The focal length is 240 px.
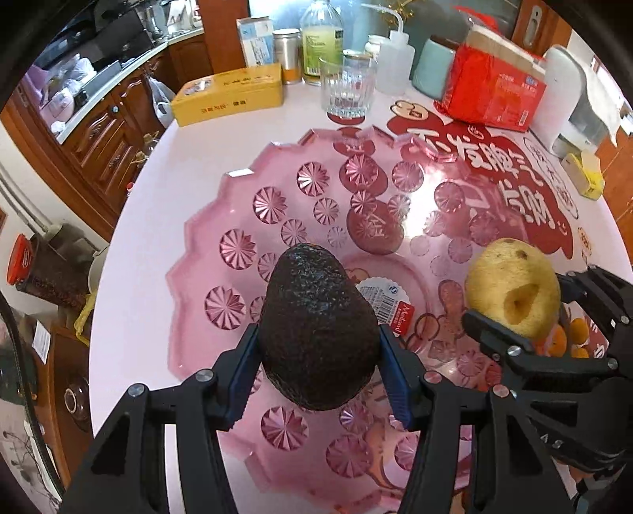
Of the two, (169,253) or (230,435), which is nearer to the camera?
(230,435)

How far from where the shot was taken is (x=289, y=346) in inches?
3.55

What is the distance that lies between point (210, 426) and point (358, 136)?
21.6 cm

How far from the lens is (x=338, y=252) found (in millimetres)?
208

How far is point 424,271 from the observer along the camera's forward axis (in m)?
0.201

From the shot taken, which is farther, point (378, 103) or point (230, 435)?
point (378, 103)

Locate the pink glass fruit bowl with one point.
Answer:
(237,245)

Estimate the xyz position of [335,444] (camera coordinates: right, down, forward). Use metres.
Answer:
(0.012, 0.105, 0.118)

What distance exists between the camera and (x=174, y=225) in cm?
22.8

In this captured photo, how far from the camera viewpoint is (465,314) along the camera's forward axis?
0.127m

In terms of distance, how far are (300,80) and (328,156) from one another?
12.12 inches

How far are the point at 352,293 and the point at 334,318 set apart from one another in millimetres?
17

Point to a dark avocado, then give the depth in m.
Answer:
[317,328], 0.090 m

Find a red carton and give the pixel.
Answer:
(495, 91)

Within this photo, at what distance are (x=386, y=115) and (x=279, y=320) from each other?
14.05 inches

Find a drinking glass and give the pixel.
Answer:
(348, 91)

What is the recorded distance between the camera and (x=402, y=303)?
7.46 inches

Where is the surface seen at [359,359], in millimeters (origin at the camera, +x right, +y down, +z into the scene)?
(18, 37, 93)

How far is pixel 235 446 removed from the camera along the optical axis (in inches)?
3.76

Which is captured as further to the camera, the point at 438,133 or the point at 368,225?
the point at 438,133

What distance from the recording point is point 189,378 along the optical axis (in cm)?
7.0
